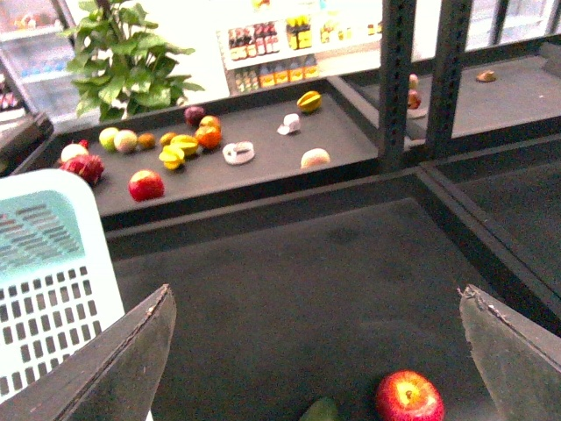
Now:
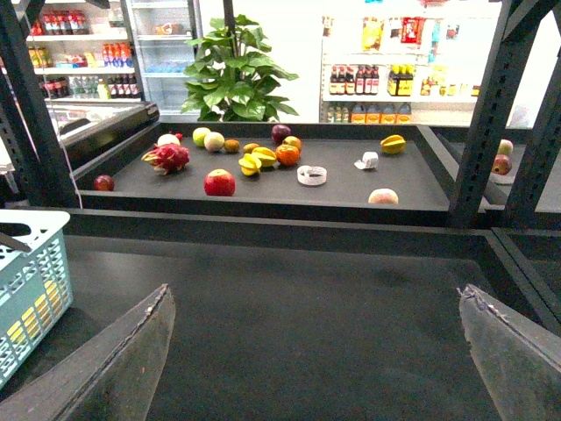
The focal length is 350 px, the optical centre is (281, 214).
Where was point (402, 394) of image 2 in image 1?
[382, 342]
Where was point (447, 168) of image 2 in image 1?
[366, 115]
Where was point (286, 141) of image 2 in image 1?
[203, 123]
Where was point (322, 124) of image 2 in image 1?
[235, 97]
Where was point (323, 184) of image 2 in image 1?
[253, 159]
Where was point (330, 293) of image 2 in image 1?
[290, 268]
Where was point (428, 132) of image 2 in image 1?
[339, 83]
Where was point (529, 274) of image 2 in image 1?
[460, 198]
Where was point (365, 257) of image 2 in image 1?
[314, 222]
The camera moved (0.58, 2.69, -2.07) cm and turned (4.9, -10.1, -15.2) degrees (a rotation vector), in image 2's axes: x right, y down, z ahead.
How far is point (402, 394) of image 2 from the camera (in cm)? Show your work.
Same point in image 1: (382, 342)
Lens distortion: small
Corrected for the turn = (382, 342) rotated by (-4.9, 10.1, 15.2) degrees = (412, 420)
Parallax in y = 420 − 394 = 26 px
Pixels from centre = 420 − 214 = 206 px
Depth = (focal length × move down − pixels from centre × move ahead) / parallax = (350 × 2.69 − 206 × (-2.07)) / 26 = (941.5 − (-426.42)) / 26 = 1367.92 / 26 = 52.6 cm
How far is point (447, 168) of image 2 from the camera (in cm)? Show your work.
Same point in image 1: (366, 115)
Lens distortion: small
Corrected for the turn = (366, 115) rotated by (-4.9, 10.1, 15.2) degrees = (453, 176)
Parallax in y = 176 − 168 = 8 px, too small to triangulate
Depth ≈ 111.6 cm
